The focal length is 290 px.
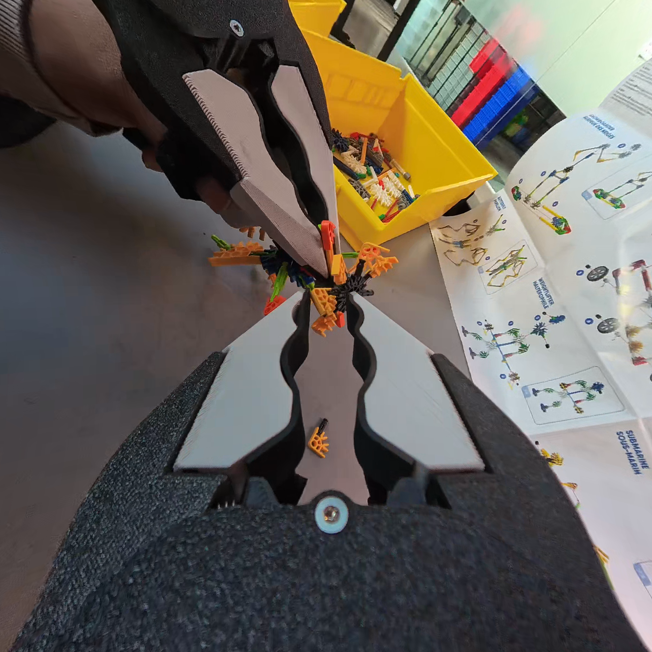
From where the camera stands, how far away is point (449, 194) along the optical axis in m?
0.331

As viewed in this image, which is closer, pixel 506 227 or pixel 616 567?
pixel 616 567

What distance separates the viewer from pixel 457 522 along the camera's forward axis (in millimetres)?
50

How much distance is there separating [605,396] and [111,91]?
1.431ft

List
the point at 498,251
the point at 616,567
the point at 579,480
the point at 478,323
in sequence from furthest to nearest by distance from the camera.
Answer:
1. the point at 498,251
2. the point at 478,323
3. the point at 579,480
4. the point at 616,567

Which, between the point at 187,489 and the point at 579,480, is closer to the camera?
the point at 187,489

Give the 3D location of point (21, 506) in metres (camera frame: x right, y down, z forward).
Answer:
(-0.127, 0.075, 0.125)

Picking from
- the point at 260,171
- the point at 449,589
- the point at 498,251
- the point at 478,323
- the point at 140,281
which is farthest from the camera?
the point at 498,251

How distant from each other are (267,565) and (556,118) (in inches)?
206.13

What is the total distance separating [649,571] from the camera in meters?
0.236

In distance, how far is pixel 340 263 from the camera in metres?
0.151

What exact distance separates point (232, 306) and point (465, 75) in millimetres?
5651

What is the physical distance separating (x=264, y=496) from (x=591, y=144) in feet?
1.691

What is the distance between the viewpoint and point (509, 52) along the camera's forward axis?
3.513m

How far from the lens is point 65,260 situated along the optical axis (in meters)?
0.179

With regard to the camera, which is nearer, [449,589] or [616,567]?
[449,589]

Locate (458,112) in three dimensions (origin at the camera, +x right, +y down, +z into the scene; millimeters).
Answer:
(1948, -3130, 4272)

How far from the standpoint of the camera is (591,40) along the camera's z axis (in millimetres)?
2928

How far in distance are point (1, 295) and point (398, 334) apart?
20.1cm

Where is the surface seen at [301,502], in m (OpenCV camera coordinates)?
(-0.015, 0.108, 0.180)

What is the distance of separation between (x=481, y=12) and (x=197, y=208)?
18.436 ft

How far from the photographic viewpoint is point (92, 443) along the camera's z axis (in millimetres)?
146

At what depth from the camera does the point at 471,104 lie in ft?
13.505
